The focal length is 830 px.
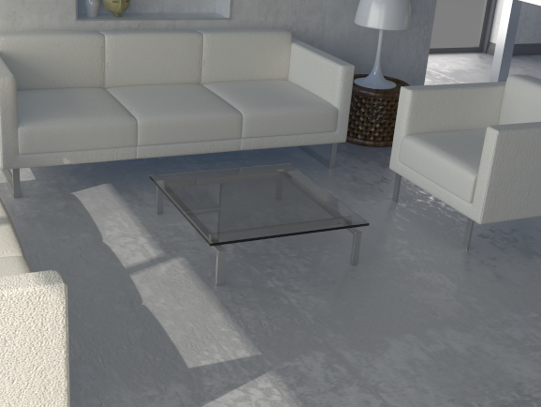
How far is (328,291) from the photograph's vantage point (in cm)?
335

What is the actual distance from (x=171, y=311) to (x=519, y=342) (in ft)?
4.27

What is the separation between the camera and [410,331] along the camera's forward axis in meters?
3.11

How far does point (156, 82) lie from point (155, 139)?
65cm

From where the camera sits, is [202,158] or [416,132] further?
[202,158]

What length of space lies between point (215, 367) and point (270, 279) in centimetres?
68

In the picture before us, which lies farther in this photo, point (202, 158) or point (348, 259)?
point (202, 158)

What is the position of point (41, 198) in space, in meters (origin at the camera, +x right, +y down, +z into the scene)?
(-1.11, -0.02, 4.01)

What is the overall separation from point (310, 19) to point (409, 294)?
7.96 ft

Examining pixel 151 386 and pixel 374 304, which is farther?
pixel 374 304

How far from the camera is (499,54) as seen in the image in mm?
6827

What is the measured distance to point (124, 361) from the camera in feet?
9.12

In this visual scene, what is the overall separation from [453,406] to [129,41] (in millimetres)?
2768

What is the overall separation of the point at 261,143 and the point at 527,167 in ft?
4.65

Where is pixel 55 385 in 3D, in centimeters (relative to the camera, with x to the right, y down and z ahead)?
(-55, 47, 213)

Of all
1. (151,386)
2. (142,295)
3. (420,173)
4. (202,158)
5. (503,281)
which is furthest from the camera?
(202,158)

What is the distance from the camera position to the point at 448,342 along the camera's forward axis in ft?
10.0

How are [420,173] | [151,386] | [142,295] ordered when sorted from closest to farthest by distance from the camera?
[151,386] → [142,295] → [420,173]

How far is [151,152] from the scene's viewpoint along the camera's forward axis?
13.8ft

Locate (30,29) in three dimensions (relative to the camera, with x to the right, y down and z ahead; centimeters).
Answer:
(-131, -94, 452)

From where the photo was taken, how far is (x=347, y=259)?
3.64m

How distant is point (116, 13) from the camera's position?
4.78 m

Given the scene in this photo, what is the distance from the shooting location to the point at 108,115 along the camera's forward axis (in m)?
4.06
